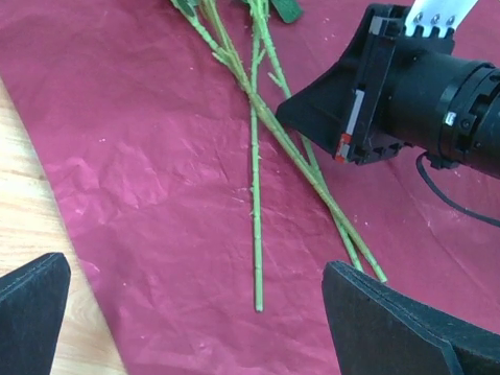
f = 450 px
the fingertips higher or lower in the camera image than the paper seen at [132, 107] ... lower
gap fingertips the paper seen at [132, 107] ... 22.1 cm
